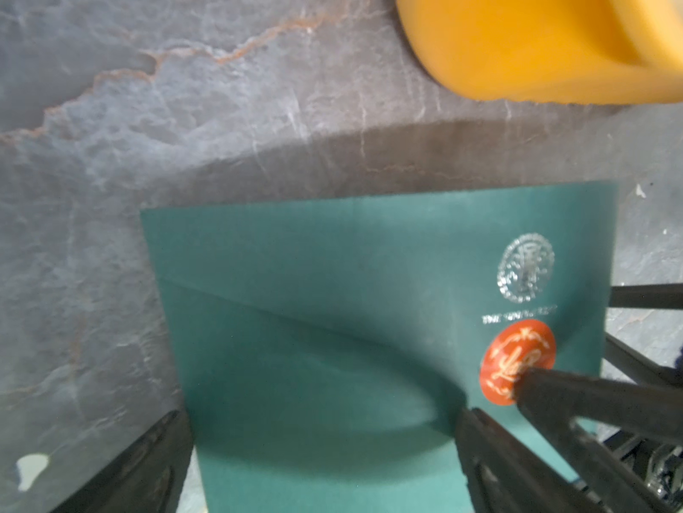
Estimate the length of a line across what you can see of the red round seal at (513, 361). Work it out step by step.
Actual span ≈ 3.3 cm
Endpoints: (482, 391), (549, 328)
Span in pixels = sqrt((549 - 482)^2 + (391 - 328)^2) = 92 px
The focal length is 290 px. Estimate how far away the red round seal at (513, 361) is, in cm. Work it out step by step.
Distance from the camera = focal length * actual span / span in pixels = 290 * 3.3 / 92 = 10.4 cm
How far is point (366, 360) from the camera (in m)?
0.090
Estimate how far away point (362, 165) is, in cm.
10.6
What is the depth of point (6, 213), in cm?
7.0
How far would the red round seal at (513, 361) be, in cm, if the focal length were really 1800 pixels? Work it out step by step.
Distance from the camera = focal length * actual span / span in pixels = 1800 * 3.3 / 92 = 64.6 cm
